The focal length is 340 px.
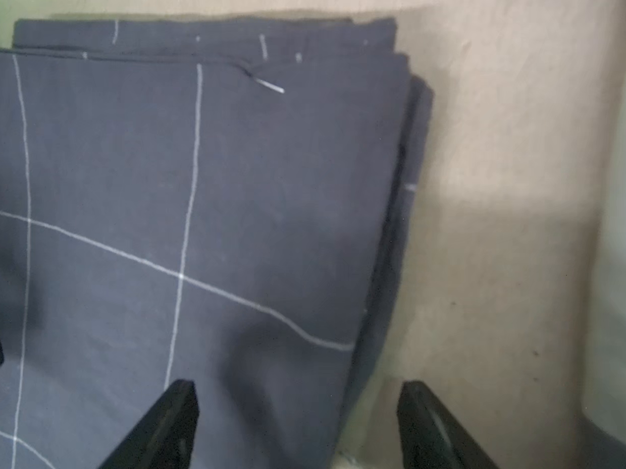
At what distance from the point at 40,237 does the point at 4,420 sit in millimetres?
90

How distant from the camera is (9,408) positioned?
0.15m

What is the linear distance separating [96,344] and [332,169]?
0.11 metres

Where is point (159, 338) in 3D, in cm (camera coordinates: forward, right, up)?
(11.9, -5.4, -3.3)

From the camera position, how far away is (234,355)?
10.9 cm

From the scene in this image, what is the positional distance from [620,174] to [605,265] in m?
0.02

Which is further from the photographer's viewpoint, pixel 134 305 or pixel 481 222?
pixel 134 305

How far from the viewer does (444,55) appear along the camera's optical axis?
3.80 inches

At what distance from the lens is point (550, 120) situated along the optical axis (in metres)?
0.09

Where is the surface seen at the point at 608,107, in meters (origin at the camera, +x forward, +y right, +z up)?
(0.085, 0.072, 0.029)

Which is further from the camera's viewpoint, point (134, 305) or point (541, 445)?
point (134, 305)

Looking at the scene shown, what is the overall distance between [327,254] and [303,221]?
0.035 feet

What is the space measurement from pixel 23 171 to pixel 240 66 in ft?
0.34

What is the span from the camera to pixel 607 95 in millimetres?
85

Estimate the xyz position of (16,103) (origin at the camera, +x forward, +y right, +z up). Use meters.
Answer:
(0.125, -0.117, 0.048)

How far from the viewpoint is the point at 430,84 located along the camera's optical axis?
3.87 inches

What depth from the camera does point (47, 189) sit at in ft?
0.42

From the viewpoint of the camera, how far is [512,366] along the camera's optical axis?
9.7 centimetres

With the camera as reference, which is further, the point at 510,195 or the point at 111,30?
the point at 111,30

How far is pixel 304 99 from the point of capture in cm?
9.0

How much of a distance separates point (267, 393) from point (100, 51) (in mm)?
121
